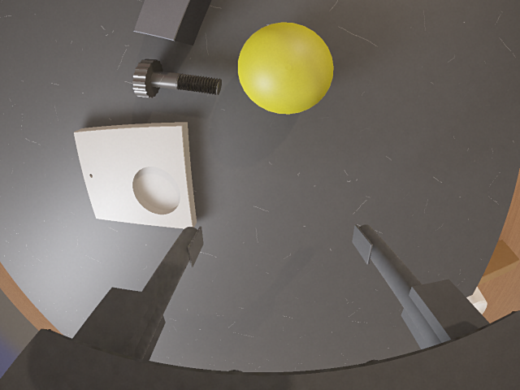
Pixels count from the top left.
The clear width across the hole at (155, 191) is 4.7 cm.
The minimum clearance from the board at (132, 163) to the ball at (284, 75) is 5.7 cm.
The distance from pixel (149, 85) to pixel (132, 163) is 7.0 cm.
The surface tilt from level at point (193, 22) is 90°.
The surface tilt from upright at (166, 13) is 90°.
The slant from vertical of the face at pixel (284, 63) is 83°.
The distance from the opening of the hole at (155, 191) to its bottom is 0.9 cm.
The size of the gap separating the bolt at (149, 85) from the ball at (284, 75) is 1.6 cm.
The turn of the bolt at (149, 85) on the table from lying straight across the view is 12°.
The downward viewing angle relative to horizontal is 61°.
